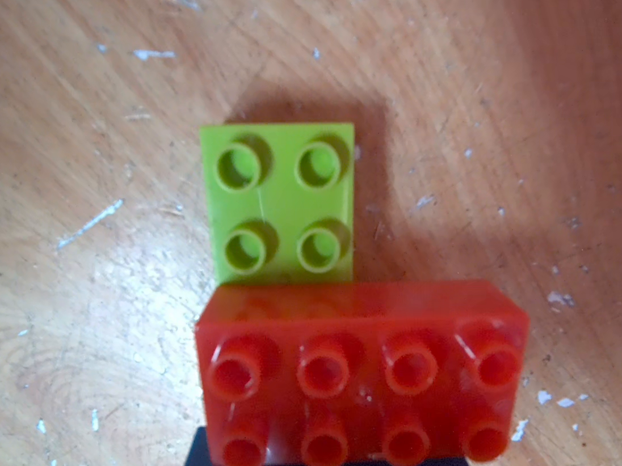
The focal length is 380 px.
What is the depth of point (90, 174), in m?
0.097
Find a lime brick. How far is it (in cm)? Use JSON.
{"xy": [278, 170], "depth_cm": 8.0}
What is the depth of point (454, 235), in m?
0.106
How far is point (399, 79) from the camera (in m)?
0.093
